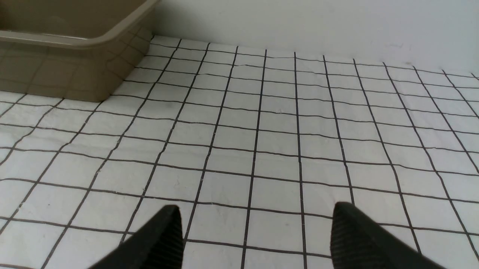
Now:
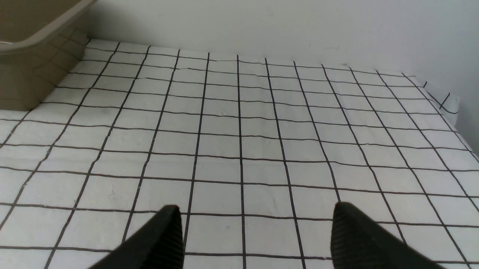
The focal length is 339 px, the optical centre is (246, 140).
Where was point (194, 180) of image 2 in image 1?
[253, 175]
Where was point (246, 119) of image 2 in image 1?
[304, 117]
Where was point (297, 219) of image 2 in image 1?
hidden
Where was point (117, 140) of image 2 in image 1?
[180, 133]
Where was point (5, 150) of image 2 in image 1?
[80, 138]
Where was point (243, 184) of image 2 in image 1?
[302, 182]
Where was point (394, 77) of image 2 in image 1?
[462, 77]
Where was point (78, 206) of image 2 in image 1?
[146, 194]
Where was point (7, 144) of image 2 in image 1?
[82, 133]
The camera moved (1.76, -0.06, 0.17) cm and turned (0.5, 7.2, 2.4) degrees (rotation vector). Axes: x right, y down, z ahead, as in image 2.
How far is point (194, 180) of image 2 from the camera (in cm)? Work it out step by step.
Match in image 1: (253, 175)
Lens distortion: small
Without the rotation = (253, 175) rotated by (-0.5, -7.2, -2.4) degrees = (212, 179)
Disparity in x = 212 - 194 = 18 px
Pixels from centre = 212 - 246 = -34 px
Depth = (focal length · move right - pixels from centre · move ahead) / disparity = (339 · 1.76 - (-34) · 0.17) / 18 = (596.64 - (-5.78)) / 18 = 602.42 / 18 = 33.5 cm
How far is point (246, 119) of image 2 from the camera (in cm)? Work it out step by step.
Match in image 1: (304, 117)
Lens distortion: small
Without the rotation = (304, 117) rotated by (-0.5, -7.2, -2.4) degrees = (260, 119)
Disparity in x = 260 - 246 = 14 px
Pixels from centre = 260 - 246 = 14 px
Depth = (focal length · move right - pixels from centre · move ahead) / disparity = (339 · 1.76 - 14 · 0.17) / 14 = (596.64 - 2.38) / 14 = 594.26 / 14 = 42.4 cm
